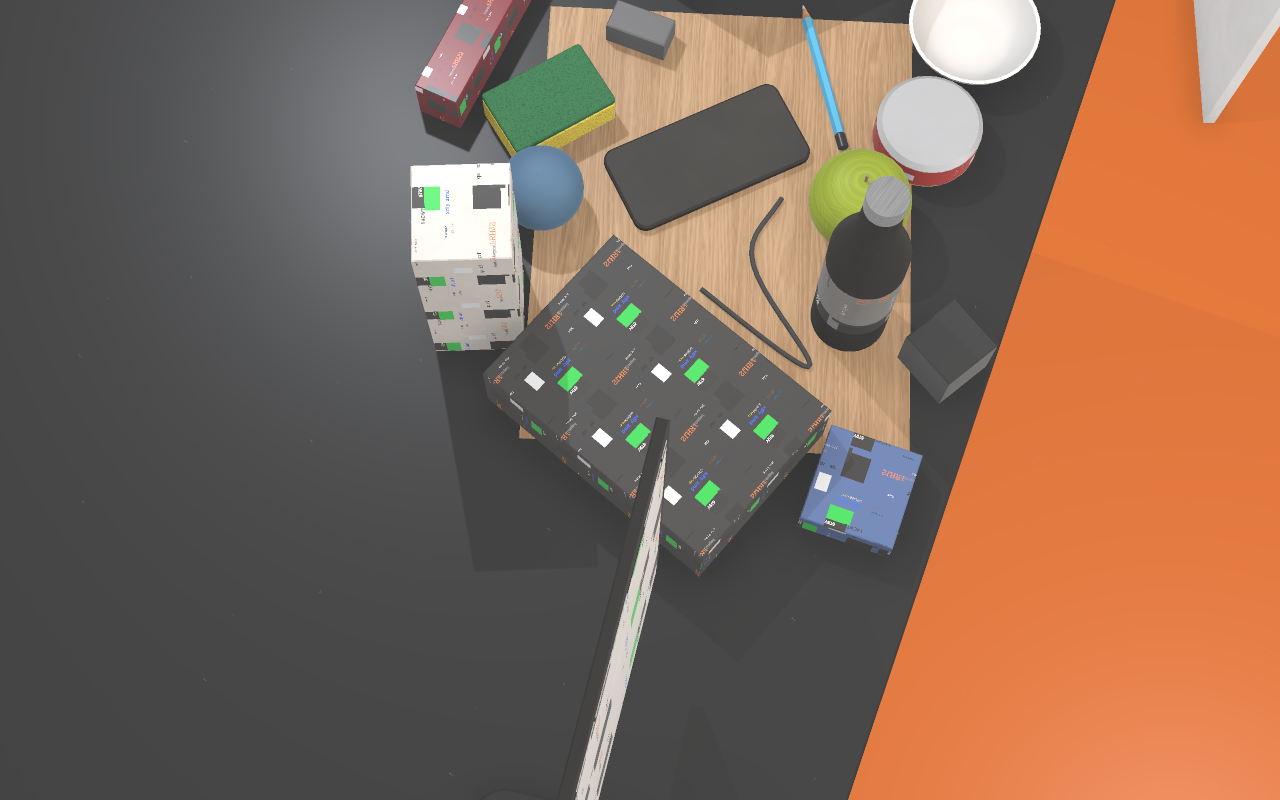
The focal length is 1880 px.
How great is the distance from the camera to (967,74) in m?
1.539

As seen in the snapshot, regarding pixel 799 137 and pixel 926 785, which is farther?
pixel 926 785

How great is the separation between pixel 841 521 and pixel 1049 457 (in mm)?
975

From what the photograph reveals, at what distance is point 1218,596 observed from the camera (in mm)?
2260

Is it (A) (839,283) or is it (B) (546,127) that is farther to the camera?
(B) (546,127)

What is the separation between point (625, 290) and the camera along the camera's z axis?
4.653ft

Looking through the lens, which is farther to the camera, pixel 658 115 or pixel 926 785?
pixel 926 785

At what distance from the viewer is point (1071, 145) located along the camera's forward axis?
96.05 inches

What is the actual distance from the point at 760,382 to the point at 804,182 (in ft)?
0.676

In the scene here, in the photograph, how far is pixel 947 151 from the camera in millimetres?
1487

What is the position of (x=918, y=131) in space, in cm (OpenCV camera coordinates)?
(22.1, -21.3, 149.2)

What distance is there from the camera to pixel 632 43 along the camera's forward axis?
1.540m

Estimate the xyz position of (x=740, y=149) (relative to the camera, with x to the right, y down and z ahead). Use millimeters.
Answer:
(81, -202, 1515)

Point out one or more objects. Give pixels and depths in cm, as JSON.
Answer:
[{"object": "box", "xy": [860, 491], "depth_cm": 140.9}]

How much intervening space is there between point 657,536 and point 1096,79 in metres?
1.493

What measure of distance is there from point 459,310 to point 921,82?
16.65 inches

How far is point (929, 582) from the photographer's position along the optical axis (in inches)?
89.04

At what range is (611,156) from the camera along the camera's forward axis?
1.512 metres
